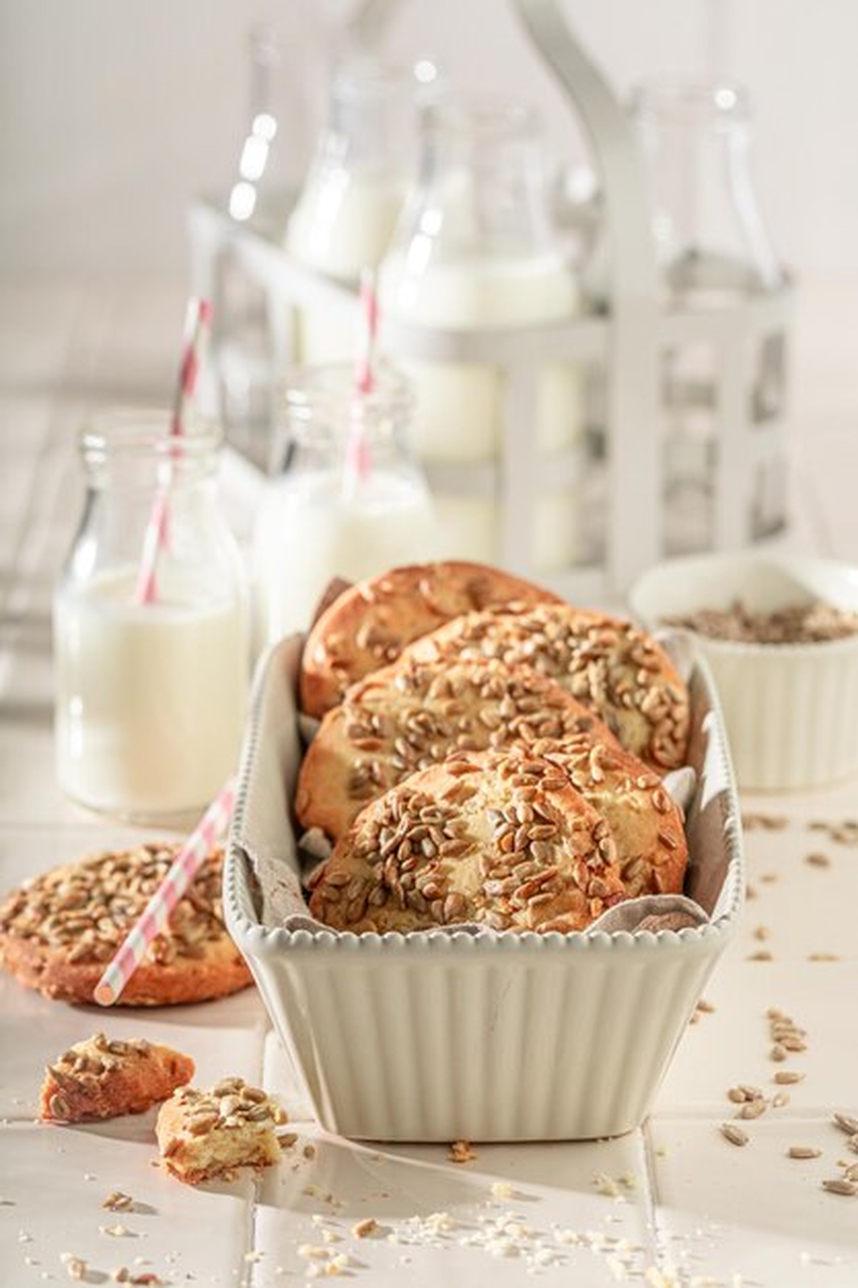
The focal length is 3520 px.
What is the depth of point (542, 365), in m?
1.255
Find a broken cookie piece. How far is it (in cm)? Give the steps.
Position in the image: (110, 1079)
Edges: (42, 1093), (192, 1062)
Size in pixels = sqrt((192 - 42)**2 + (1093 - 1062)**2) = 153 px
Physical size ~ 4.0 cm
Depth = focal length * physical size / size in pixels = 3520 * 4.0 / 153 = 92.0 cm
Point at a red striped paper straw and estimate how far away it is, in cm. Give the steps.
Position in the image: (177, 431)
Edges: (143, 601), (202, 301)
Size in pixels = sqrt((202 - 143)**2 + (601 - 301)**2) = 306 px
Physical size ~ 9.7 cm
Depth = focal length * physical size / size in pixels = 3520 * 9.7 / 306 = 111.6 cm
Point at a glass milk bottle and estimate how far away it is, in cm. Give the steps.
Position in the image: (486, 287)
Edges: (470, 110), (494, 558)
Size in pixels = sqrt((494 - 470)**2 + (558 - 110)**2) = 449 px
Physical size ~ 16.0 cm
Depth = focal length * physical size / size in pixels = 3520 * 16.0 / 449 = 125.4 cm
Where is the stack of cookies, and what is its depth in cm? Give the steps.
Position in the image: (488, 756)
Edges: (303, 694), (682, 821)
Size in pixels = sqrt((682 - 303)**2 + (821 - 694)**2) = 400 px
Physical size ~ 11.1 cm
Depth = focal length * physical size / size in pixels = 3520 * 11.1 / 400 = 97.7 cm
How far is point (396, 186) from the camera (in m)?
1.361
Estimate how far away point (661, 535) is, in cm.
131.9
